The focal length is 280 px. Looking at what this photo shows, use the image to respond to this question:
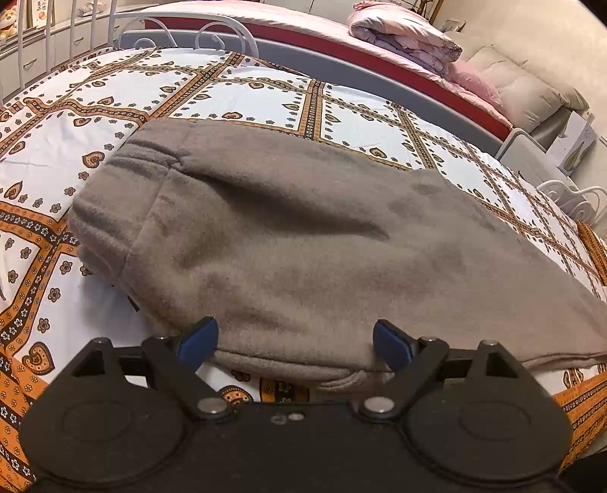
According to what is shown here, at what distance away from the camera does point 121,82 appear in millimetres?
330

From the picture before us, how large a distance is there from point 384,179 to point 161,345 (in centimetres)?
26.0

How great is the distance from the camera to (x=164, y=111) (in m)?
0.307

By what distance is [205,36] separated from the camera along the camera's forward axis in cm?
51.2

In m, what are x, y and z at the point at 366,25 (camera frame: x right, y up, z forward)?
(0.319, 1.065, 0.935)

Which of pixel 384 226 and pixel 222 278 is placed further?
pixel 384 226

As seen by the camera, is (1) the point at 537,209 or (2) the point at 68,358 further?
(1) the point at 537,209

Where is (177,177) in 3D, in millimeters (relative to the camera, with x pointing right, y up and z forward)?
(-77, 52, 165)

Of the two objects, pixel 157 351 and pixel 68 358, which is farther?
pixel 68 358

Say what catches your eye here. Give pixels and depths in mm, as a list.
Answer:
- folded pink quilt [405,34]: 923 mm
- white metal bed rail [239,28]: 477 mm
- patterned bedspread [235,98]: 361 mm

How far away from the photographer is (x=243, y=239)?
17.9 cm

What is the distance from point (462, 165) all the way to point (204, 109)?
18.39 inches

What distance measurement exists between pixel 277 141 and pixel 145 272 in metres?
0.168

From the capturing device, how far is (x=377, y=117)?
46.2 centimetres

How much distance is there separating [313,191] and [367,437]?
18.3 cm

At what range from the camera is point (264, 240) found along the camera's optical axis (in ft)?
0.611

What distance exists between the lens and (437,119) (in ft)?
3.367

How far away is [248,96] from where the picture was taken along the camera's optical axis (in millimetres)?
373
